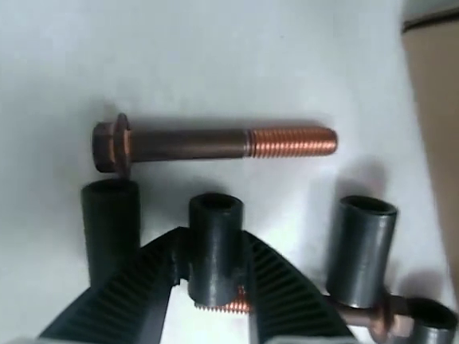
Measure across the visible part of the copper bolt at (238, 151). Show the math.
Real size ~ 8.4 cm
Edges: (91, 143), (322, 156)
Apparent size = sqrt((322 - 91)**2 + (156 - 143)**2) = 231 px
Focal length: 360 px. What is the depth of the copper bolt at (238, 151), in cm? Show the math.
Distance = focal length * real size / apparent size = 360 * 8.4 / 231 = 13.1 cm
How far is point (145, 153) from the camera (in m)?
0.130
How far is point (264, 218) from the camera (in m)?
0.153
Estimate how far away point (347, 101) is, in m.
0.134
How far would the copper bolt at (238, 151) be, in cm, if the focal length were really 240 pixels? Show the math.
Distance = focal length * real size / apparent size = 240 * 8.4 / 231 = 8.7 cm
